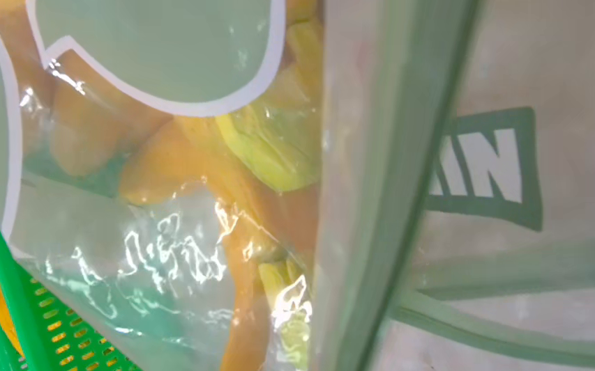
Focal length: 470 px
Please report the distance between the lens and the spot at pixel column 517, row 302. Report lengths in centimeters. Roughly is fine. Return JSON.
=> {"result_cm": 15}
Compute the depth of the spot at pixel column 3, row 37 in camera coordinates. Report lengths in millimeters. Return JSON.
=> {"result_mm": 162}
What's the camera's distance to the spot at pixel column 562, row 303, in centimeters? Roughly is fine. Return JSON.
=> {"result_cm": 13}
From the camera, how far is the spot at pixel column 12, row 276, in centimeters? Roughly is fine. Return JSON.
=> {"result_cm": 28}
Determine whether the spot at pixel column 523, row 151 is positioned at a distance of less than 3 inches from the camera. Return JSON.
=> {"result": false}
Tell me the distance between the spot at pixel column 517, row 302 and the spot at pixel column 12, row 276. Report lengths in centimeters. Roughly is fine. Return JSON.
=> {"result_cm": 27}
